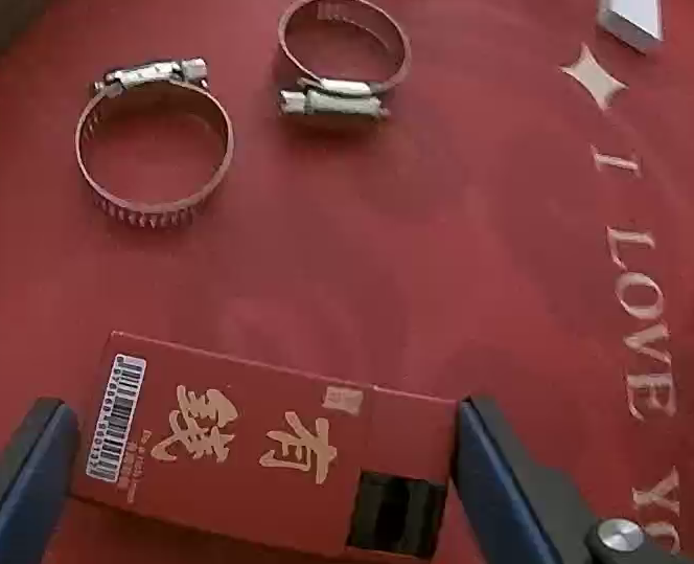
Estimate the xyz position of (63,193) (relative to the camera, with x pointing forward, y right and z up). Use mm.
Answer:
(138, -66, 20)

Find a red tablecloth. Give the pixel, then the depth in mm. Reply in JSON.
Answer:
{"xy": [489, 260], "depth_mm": 164}

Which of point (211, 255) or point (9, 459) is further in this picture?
point (211, 255)

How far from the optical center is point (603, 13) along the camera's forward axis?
0.205 m

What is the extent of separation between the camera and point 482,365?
0.155 metres

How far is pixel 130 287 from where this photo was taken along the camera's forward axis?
13.7 cm

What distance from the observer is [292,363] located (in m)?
0.142

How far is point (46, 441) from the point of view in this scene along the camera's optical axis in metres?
0.093

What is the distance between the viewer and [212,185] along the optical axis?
14.0cm

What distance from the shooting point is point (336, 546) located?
106mm

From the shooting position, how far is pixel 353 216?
6.20 inches

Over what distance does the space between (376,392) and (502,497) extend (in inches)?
1.28

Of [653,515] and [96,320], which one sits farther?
[653,515]

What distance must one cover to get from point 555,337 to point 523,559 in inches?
3.53

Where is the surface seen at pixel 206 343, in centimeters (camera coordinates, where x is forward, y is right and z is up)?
(13.8, -3.0, -1.4)

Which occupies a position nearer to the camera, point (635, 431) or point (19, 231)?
point (19, 231)

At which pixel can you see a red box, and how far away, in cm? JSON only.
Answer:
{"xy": [265, 456], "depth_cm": 10.9}

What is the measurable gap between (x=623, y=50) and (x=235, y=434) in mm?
192

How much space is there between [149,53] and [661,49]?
18.8 cm
